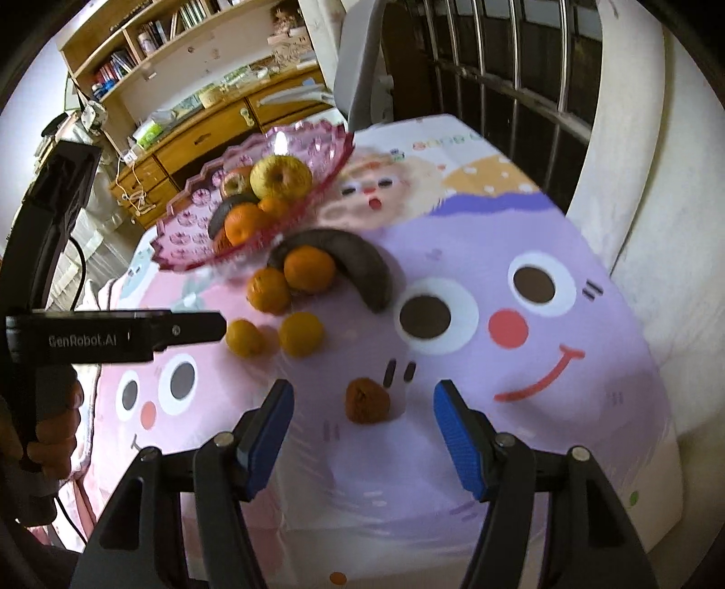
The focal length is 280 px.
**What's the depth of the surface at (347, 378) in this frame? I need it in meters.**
Approx. 0.204 m

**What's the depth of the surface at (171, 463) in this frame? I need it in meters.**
Approx. 0.063 m

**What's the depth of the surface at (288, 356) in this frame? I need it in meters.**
Approx. 0.225 m

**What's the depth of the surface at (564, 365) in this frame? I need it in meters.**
Approx. 0.167 m

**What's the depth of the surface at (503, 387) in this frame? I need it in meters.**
Approx. 0.174 m

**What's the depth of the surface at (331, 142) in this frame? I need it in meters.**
Approx. 0.297 m

